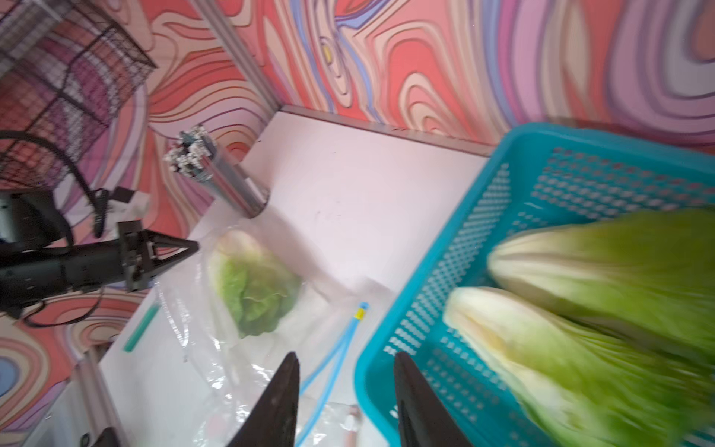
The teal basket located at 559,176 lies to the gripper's right.
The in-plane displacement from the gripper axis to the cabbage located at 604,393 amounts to 19.2 cm right and 10.1 cm down.
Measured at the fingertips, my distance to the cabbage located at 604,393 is 22.4 cm.
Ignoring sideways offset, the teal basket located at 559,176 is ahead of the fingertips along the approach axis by 23.8 cm.
